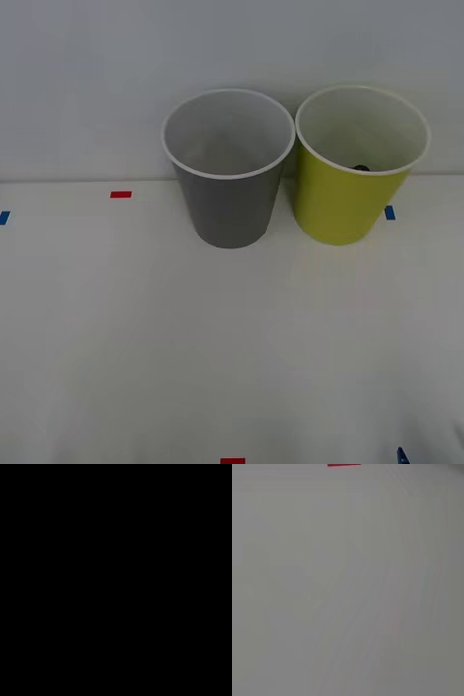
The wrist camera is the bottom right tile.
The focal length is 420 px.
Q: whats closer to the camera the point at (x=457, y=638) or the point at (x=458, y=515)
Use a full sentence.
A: From the camera's viewpoint, the closer of the point at (x=457, y=638) and the point at (x=458, y=515) is the point at (x=457, y=638).
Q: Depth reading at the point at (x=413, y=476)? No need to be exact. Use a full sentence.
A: Along the camera's viewing axis, the point at (x=413, y=476) is 0.54 metres out.
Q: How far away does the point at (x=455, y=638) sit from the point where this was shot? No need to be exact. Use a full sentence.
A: Seen from the camera, the point at (x=455, y=638) lies at a depth of 0.29 metres.
